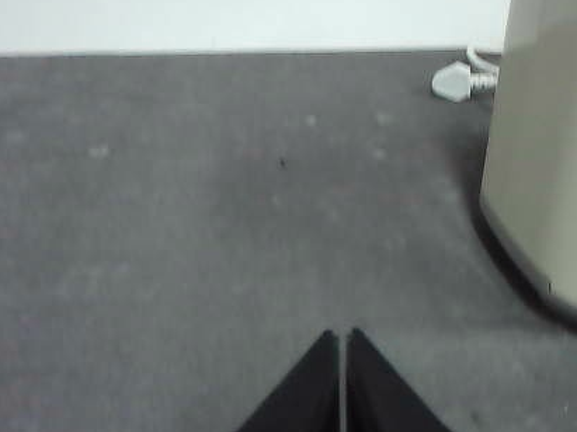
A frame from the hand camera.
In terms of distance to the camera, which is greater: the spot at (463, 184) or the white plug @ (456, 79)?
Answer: The white plug @ (456, 79).
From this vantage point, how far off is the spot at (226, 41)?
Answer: About 0.731 metres.
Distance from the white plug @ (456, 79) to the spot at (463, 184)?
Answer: About 0.176 metres.
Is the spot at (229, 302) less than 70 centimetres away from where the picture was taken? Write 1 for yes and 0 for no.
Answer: 1
